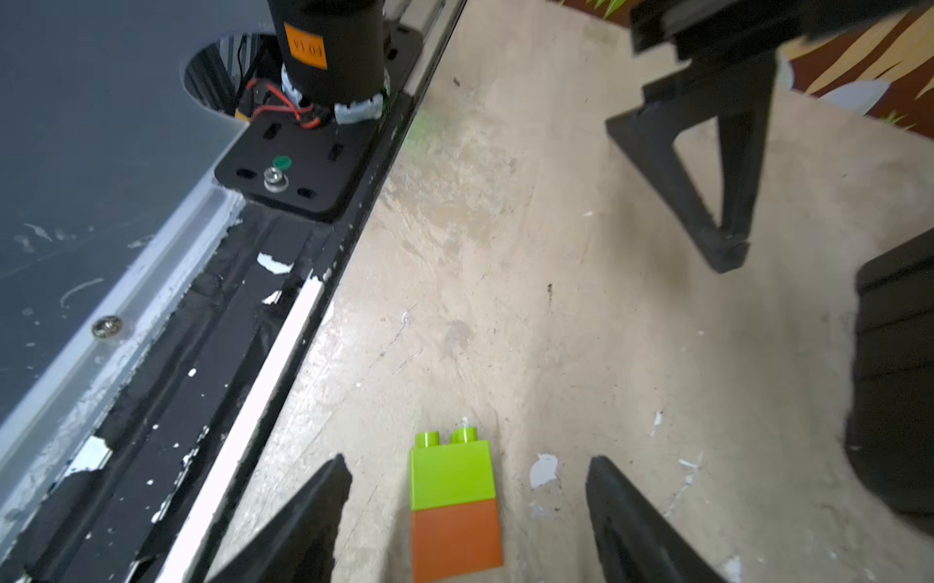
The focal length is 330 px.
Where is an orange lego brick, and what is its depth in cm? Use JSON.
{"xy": [455, 533], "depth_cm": 11.8}
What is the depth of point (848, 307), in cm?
24.7
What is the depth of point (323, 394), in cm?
15.7
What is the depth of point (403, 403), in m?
0.162
